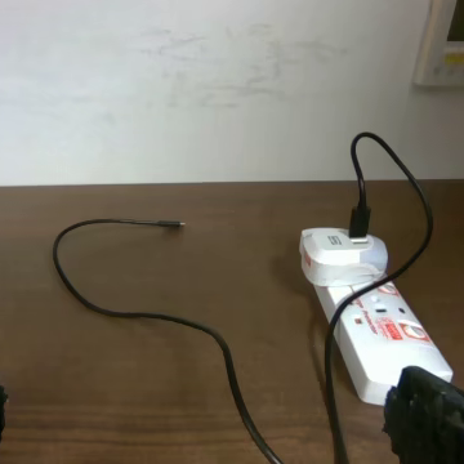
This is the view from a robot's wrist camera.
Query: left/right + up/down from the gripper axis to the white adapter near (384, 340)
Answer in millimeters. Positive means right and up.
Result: [+135, -129]
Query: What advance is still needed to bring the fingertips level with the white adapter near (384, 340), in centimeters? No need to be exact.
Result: 17
